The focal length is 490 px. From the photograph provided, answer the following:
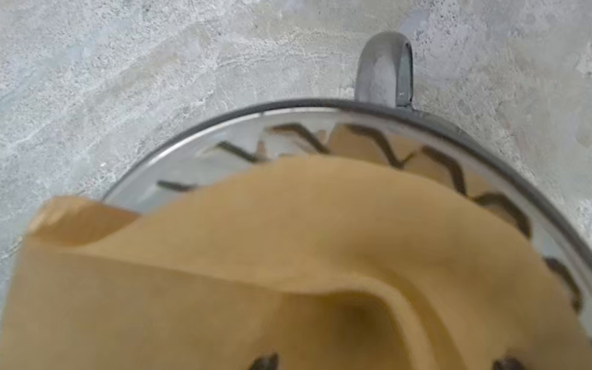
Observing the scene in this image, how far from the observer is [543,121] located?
0.222m

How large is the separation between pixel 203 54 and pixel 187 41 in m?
0.012

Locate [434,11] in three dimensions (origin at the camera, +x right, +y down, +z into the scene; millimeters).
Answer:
(70, -83, 233)

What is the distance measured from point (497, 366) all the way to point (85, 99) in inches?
11.05

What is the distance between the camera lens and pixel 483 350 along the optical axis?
0.318 ft

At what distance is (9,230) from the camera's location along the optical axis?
1.105 feet

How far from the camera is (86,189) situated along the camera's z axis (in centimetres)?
31.5

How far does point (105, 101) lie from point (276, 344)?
0.739ft

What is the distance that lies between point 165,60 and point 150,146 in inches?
1.82

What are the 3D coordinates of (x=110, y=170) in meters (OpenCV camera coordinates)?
(-0.102, -0.011, 0.308)

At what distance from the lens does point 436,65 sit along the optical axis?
0.236m

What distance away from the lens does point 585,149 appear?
0.711ft

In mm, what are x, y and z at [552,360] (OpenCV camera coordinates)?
(43, 28, 81)

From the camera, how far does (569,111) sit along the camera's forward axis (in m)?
0.217

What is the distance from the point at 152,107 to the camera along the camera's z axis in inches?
11.58

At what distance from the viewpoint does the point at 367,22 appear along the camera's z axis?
246mm

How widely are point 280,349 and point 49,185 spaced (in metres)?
0.248
